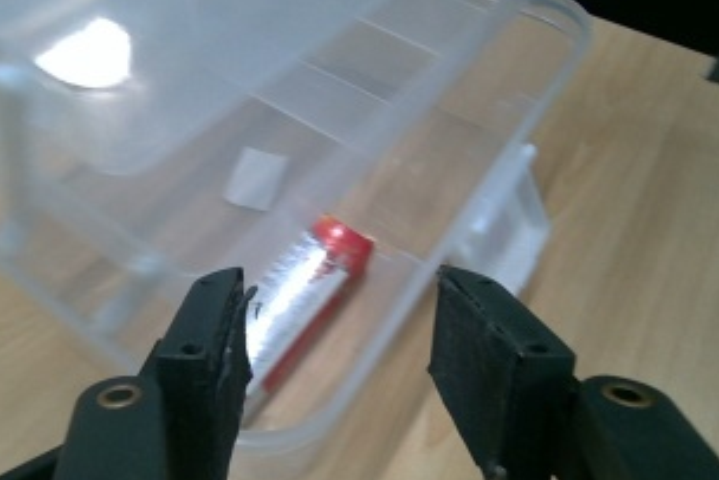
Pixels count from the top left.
Operator: Find the true width of the small white paper slip.
Robot: Edge to edge, the small white paper slip spans 0.035 meters.
Operator: Estimate depth: the small white paper slip.
Robot: The range from the camera to the small white paper slip is 0.357 meters.
